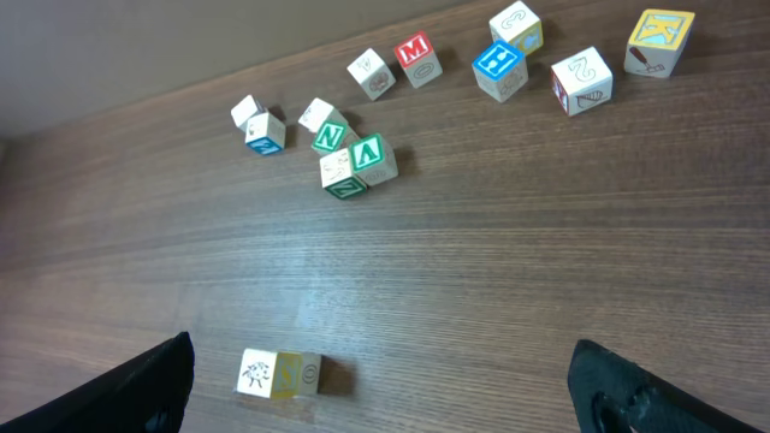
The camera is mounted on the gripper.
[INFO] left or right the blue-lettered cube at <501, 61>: Right
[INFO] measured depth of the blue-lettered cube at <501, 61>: 30.6 centimetres
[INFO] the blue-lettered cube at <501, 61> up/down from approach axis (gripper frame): 5.4 centimetres up
